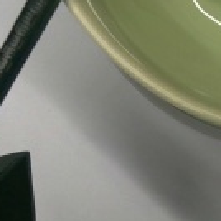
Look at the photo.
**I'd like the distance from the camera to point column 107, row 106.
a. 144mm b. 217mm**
a. 144mm

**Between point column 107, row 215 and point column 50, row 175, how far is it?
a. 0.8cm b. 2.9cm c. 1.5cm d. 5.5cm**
b. 2.9cm

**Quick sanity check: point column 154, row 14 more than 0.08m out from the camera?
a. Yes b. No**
a. Yes

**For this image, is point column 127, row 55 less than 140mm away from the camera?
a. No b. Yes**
b. Yes

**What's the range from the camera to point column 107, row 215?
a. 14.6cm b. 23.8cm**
a. 14.6cm

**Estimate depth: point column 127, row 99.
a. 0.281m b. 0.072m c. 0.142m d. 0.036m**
c. 0.142m

